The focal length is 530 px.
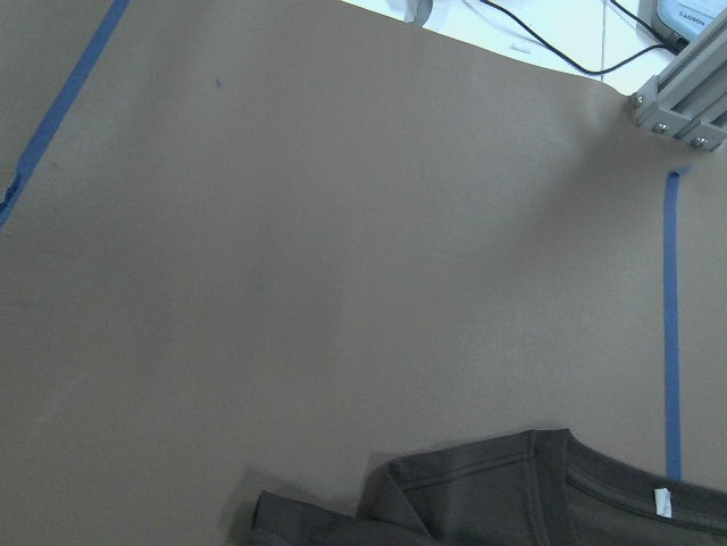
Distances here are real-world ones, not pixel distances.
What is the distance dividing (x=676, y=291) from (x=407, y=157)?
19.9 cm

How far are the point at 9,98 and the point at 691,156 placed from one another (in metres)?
0.461

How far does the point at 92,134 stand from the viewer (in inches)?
12.07

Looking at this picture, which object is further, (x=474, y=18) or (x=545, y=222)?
(x=474, y=18)

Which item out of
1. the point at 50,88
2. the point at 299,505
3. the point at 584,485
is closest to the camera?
the point at 299,505

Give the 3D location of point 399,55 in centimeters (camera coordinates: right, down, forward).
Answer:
(2.5, -15.7, 37.5)

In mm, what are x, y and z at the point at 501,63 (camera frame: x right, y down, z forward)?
(102, -158, 392)

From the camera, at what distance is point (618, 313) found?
0.333 meters

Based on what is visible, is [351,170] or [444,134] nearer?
[351,170]

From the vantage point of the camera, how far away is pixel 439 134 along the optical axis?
1.170 ft

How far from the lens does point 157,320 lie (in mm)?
276

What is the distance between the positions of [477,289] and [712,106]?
216 millimetres

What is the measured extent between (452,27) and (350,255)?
0.348 metres

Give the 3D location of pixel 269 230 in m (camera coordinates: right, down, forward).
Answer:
(-0.055, -0.027, 0.307)

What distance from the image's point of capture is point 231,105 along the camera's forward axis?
1.091 ft

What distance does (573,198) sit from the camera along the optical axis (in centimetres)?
35.9

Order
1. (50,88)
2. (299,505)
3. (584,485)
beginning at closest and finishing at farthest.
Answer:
(299,505) → (584,485) → (50,88)

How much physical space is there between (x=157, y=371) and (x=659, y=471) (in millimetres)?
282

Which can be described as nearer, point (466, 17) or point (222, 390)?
point (222, 390)

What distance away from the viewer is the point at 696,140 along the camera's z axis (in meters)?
0.389

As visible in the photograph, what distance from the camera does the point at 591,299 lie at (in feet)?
1.092

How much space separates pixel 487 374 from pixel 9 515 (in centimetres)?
24.3

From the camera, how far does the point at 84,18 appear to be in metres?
0.335
